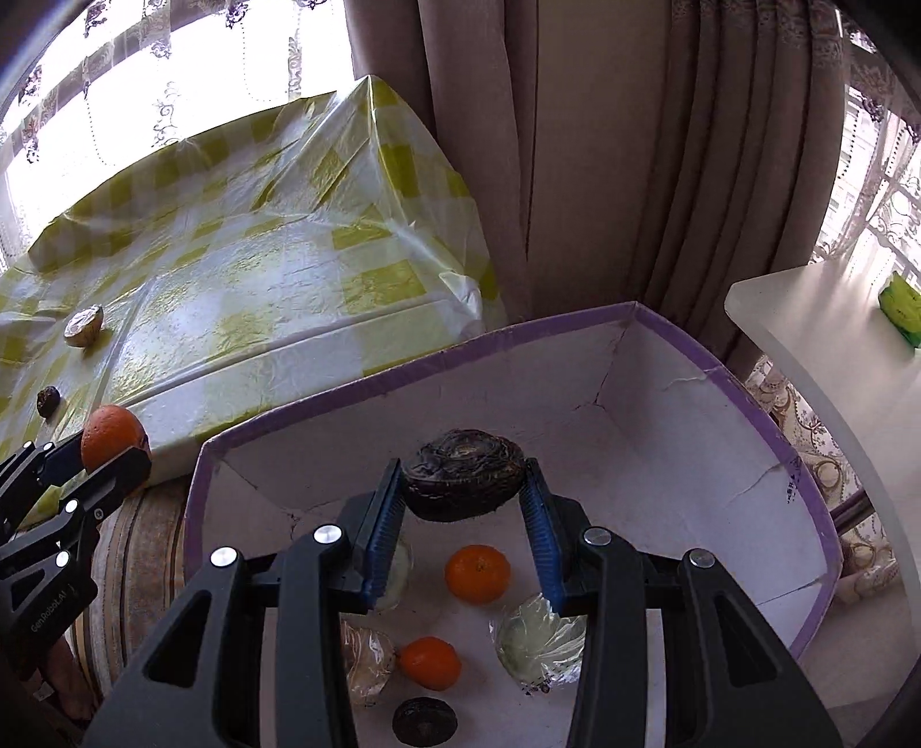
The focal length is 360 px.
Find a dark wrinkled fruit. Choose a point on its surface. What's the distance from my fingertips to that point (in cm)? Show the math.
Where the fingertips would meet: at (466, 479), depth ~ 12.9 cm
Dark wrinkled fruit: at (465, 473), depth ~ 10.2 cm
Forward = object depth - fingertip depth = 10.2 - 12.9 = -2.7 cm
Right of the fingertips ~ -0.1 cm
Down from the fingertips ~ -1.0 cm
Straight-line distance = sqrt(forward**2 + right**2 + down**2) = sqrt((-2.7)**2 + (-0.1)**2 + (-1.0)**2) = 2.9 cm
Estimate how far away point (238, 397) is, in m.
0.185
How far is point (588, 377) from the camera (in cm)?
27.5
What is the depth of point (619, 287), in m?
0.785
